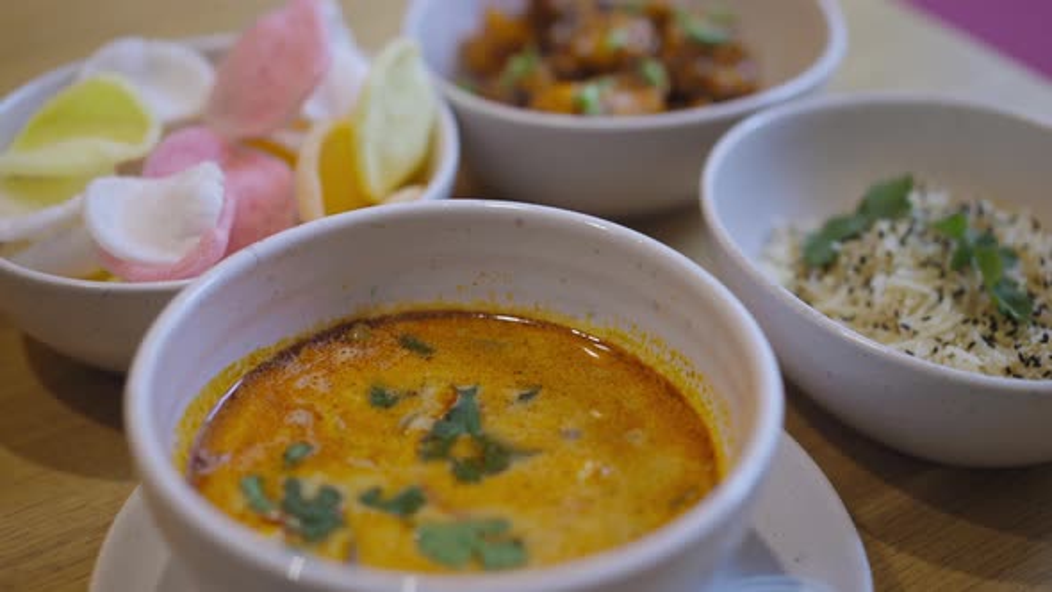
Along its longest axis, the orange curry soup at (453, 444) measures 12 cm.
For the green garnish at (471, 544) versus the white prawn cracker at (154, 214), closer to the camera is the green garnish.
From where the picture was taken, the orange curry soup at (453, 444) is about 34 cm away.
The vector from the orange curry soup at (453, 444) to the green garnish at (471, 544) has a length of 3 cm.
